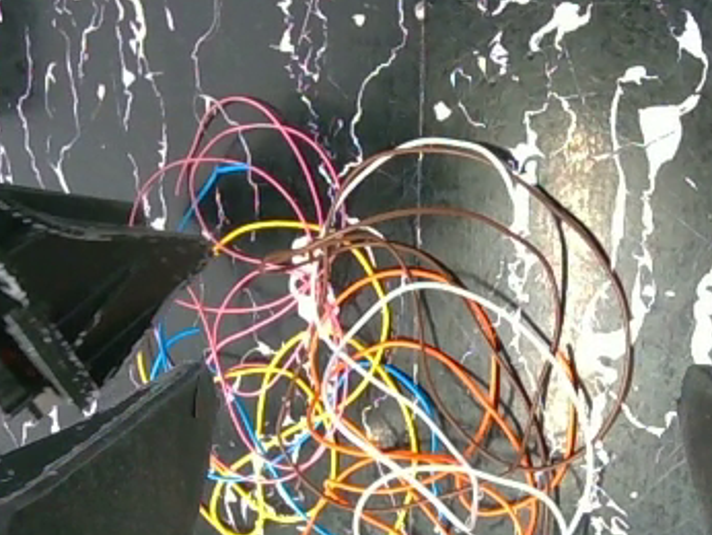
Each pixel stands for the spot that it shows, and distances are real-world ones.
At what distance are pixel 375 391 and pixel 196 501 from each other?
7.71 inches

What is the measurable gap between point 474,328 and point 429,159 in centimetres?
6.5

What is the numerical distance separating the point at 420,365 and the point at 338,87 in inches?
4.44

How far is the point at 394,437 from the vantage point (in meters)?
0.333

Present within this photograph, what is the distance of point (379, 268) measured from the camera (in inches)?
12.58

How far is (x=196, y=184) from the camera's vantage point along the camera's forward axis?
0.373 metres

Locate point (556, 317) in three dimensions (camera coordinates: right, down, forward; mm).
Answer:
(70, 18, 276)

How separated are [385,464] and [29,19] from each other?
11.18 inches

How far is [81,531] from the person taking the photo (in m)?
0.099

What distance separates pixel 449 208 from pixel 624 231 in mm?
67

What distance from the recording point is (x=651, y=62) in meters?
0.241

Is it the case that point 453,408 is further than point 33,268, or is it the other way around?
point 453,408

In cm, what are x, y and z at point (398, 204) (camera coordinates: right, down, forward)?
(1.7, -2.4, 30.9)

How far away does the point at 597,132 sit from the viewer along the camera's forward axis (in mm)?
256

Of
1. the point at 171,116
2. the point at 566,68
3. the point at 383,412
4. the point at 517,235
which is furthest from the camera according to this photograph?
the point at 171,116

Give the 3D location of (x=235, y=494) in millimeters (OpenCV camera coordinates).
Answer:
(-57, 110, 399)

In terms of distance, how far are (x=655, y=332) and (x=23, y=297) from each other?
0.203m

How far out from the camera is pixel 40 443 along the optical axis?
0.354 ft

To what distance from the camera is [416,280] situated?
1.017 feet

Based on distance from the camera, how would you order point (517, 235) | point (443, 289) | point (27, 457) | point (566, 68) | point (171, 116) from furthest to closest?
point (171, 116), point (443, 289), point (517, 235), point (566, 68), point (27, 457)

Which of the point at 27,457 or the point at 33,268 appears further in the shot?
the point at 33,268

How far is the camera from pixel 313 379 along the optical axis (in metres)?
0.349
